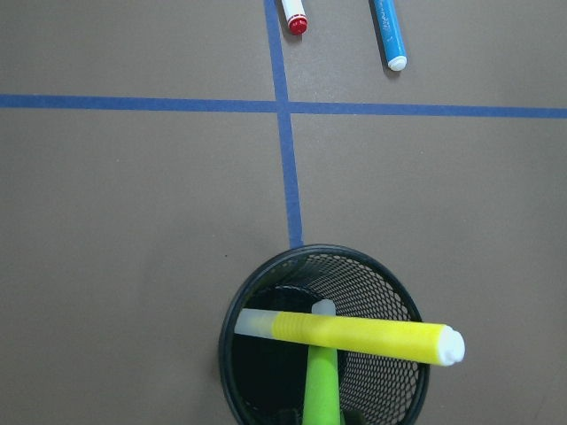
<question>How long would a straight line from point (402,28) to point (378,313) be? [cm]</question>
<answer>26.4 cm.</answer>
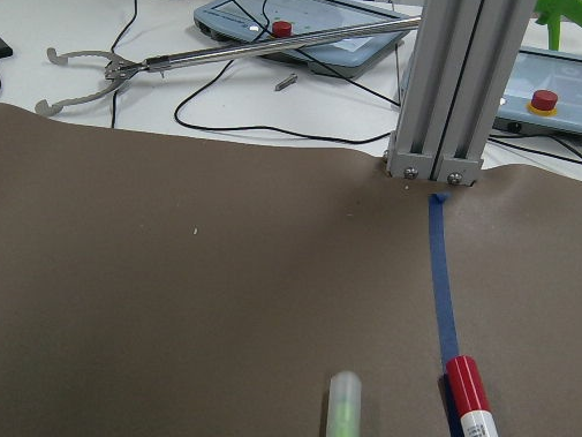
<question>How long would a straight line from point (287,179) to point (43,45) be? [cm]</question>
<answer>57.9 cm.</answer>
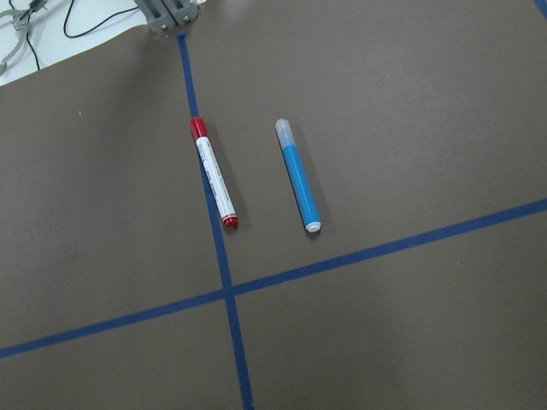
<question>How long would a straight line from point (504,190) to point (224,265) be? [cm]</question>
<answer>27.6 cm.</answer>
